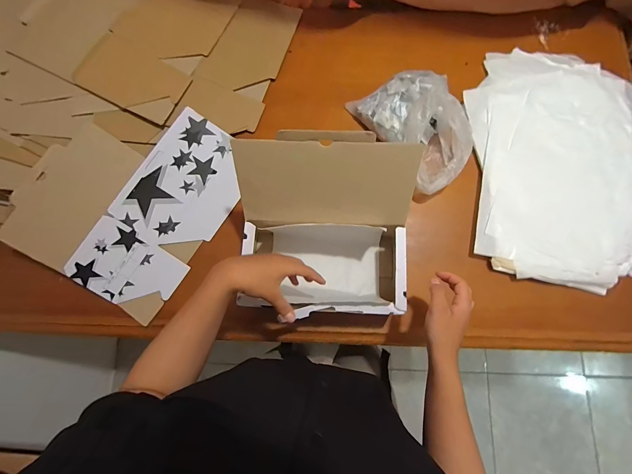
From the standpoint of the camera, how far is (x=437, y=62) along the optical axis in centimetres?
68.9

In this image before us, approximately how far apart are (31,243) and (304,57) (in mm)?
726

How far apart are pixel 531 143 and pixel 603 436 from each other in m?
1.376

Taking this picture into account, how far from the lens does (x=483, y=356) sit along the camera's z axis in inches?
49.34

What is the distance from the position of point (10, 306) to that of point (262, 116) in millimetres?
785

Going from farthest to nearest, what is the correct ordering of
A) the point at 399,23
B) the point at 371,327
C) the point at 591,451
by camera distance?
the point at 591,451, the point at 399,23, the point at 371,327

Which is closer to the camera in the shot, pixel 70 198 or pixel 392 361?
pixel 70 198

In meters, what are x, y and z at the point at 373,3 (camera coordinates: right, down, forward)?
(0.142, -0.580, 0.728)

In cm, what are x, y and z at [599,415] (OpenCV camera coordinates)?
(116.7, 73.4, 120.8)

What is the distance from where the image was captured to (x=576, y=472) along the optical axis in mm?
1189

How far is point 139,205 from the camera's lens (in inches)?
23.73

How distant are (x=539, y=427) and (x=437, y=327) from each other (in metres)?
1.295

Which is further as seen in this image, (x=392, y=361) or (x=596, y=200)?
(x=392, y=361)

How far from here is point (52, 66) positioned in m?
0.644

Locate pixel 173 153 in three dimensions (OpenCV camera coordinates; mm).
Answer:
(-300, -175, 618)

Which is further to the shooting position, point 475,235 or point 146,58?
point 146,58

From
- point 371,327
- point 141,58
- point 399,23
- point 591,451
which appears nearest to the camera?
point 371,327

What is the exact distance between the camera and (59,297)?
0.718m

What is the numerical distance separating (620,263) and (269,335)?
0.689 metres

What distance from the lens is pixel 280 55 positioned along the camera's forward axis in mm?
690

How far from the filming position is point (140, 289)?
60.1 cm

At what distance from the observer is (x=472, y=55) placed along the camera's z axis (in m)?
0.687

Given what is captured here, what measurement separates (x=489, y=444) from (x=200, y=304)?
4.675ft
